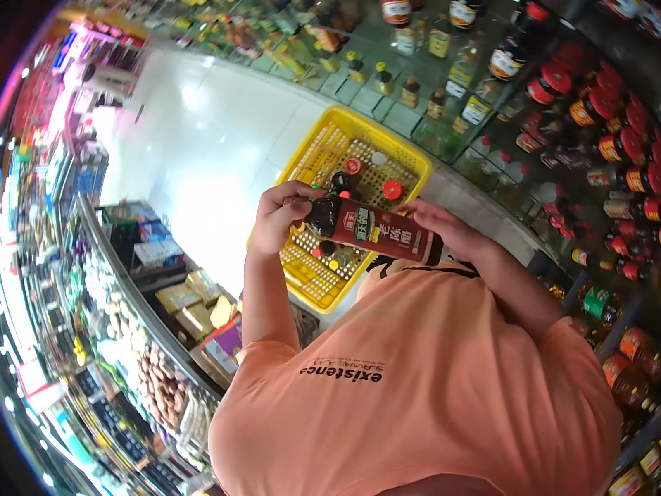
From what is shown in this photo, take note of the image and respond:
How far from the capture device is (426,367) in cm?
23.1

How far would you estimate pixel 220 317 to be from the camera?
5.145 feet

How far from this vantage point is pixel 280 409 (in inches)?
8.31

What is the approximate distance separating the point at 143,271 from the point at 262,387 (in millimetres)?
1992

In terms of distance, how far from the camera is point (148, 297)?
1.514m

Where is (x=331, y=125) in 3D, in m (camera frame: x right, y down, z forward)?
(-0.005, -0.398, 0.763)

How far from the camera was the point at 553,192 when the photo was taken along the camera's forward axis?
69.9 cm

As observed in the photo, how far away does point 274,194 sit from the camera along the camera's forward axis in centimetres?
34.0

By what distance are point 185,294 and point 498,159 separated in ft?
6.948

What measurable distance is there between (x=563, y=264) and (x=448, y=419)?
4.493 feet

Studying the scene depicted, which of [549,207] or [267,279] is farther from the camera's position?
[549,207]

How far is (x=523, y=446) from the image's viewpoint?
0.115 m

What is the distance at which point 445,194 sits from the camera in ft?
4.540

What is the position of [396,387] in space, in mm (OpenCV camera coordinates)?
(60, 136, 215)

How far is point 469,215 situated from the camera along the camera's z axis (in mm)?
1519

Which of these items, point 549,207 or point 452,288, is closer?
point 452,288

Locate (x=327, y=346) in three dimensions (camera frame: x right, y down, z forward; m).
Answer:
(-0.006, 0.117, 0.290)

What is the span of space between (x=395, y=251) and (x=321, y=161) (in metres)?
0.658

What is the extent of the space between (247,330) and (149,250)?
1.993 m

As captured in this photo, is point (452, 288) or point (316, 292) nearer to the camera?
point (452, 288)

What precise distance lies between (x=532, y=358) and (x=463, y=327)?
10.4 centimetres
